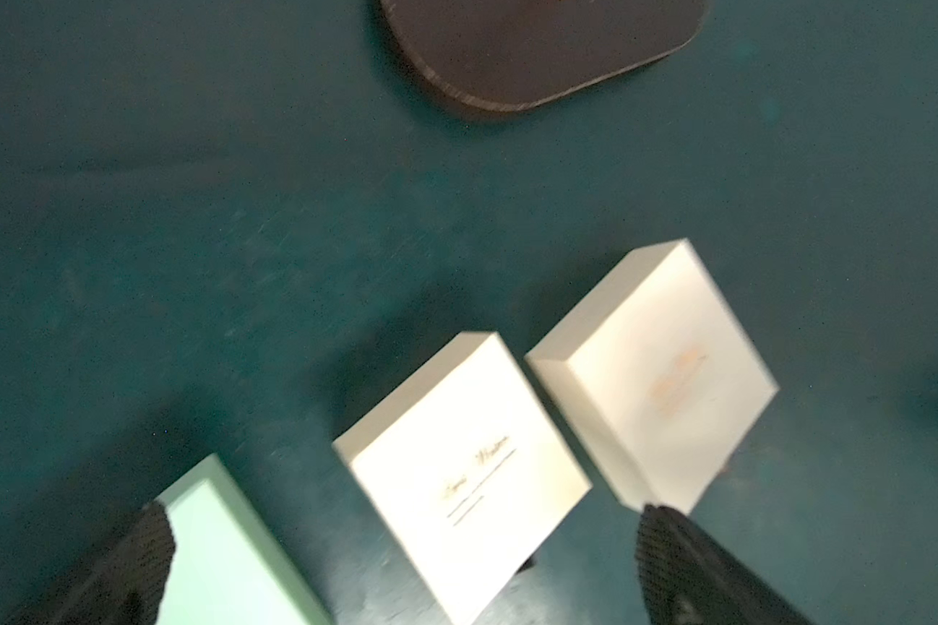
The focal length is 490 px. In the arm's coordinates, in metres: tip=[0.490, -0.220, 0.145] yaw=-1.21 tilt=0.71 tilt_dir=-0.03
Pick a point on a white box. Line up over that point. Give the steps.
White box: at (657, 378)
Where the gripper would land: (318, 439)
Error right in the picture ≈ 0.154 m
Error up in the picture ≈ 0.023 m
Picture right, in the arm's axes = (cos(yaw), sin(yaw)) = (cos(-1.21), sin(-1.21)) = (0.353, -0.936)
Picture up, in the arm's axes = (-sin(yaw), cos(yaw)) = (0.936, 0.353)
Move = error right × picture right + error up × picture up = 0.154 × (0.353, -0.936) + 0.023 × (0.936, 0.353) = (0.076, -0.136) m
Target = tip + move = (0.490, -0.220) + (0.076, -0.136) = (0.566, -0.356) m
Length of the move = √(0.076² + (-0.136)²) = 0.156 m
Lined up to begin with (within 0.02 m)? 0.156 ≥ 0.02, so no
